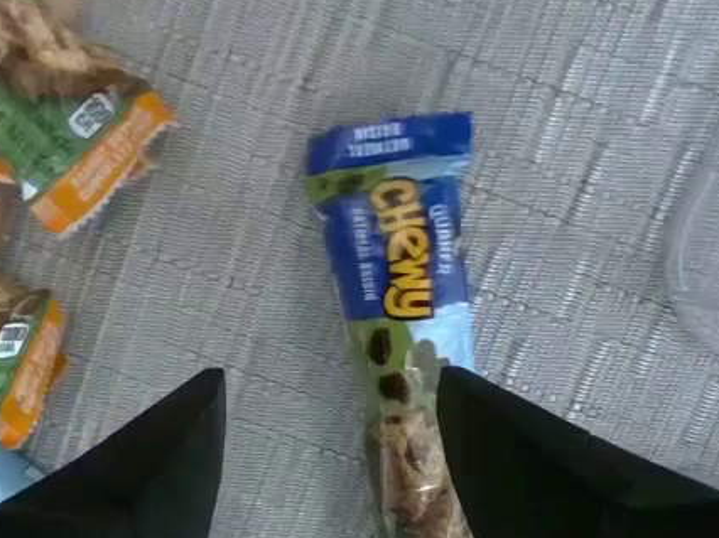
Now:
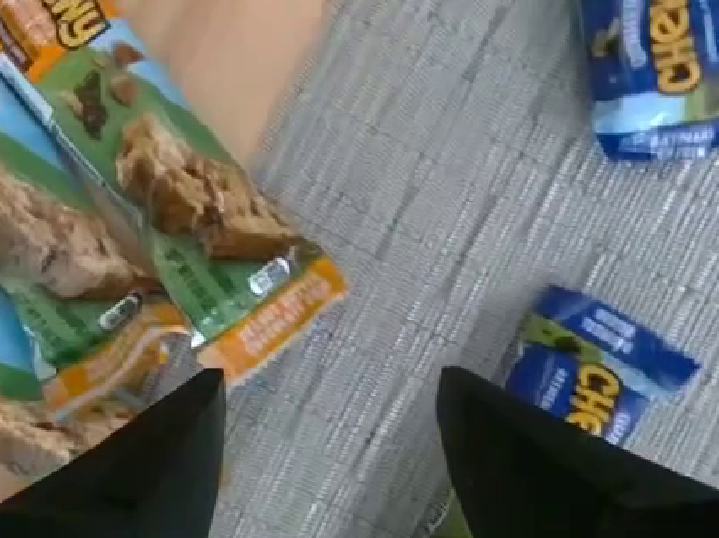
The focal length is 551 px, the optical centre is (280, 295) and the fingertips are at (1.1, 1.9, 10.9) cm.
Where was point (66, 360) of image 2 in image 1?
out of view
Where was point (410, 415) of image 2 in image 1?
[268, 254]
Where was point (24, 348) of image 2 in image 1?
out of view
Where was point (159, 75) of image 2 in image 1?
out of view
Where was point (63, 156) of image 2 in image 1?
out of view
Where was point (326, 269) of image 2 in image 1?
[150, 102]
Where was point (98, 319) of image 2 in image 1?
out of view
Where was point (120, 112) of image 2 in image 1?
out of view
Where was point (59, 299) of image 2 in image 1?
out of view
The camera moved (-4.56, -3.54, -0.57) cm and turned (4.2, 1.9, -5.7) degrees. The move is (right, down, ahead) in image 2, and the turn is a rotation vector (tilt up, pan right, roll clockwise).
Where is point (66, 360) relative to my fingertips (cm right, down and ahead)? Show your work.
In image 1: out of view, so can't triangulate
Depth by eye ~ 14.4 cm
Right of the camera = (x - centre x) * depth / focal length = (66 - 280) * 14.4 / 551 = -5.6 cm
Down from the camera = (y - centre y) * depth / focal length = (360 - 295) * 14.4 / 551 = 1.7 cm
From the fingertips = (right, down, depth) - fingertips = (-5.6, 1.7, 14.4) - (1.1, 1.9, 10.9) = (-6.7, -0.2, 3.5) cm
Between the fingers? no
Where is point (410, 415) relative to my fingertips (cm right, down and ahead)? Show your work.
In image 1: (268, 254)
Lens distortion: small
Without the rotation = (268, 254) rotated by (-4.2, -1.9, 5.7) degrees = (252, 292)
Shift in x = 252 - 410 = -158 px
Pixels from centre = 252 - 280 = -28 px
Depth = (focal length * move right - pixels from centre * move ahead) / shift = (551 * (-4.56) - (-28) * (-0.57)) / (-158) = (-2512.56 - 15.96) / (-158) = -2528.52 / (-158) = 16.0 cm
Right of the camera = (x - centre x) * depth / focal length = (410 - 280) * 16.0 / 551 = 3.8 cm
Down from the camera = (y - centre y) * depth / focal length = (415 - 295) * 16.0 / 551 = 3.5 cm
From the fingertips = (right, down, depth) - fingertips = (3.8, 3.5, 16.0) - (1.1, 1.9, 10.9) = (2.7, 1.6, 5.1) cm
Between the fingers? no
